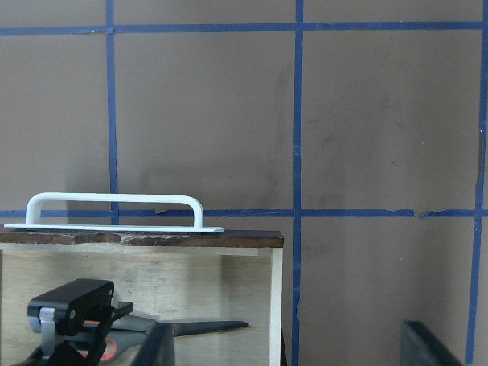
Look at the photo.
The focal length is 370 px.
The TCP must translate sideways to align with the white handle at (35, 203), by 22.2 cm to the left.
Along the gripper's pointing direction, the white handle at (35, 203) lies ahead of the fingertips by 19.6 cm.
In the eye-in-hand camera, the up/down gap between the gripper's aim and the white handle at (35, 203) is 3.1 cm up.
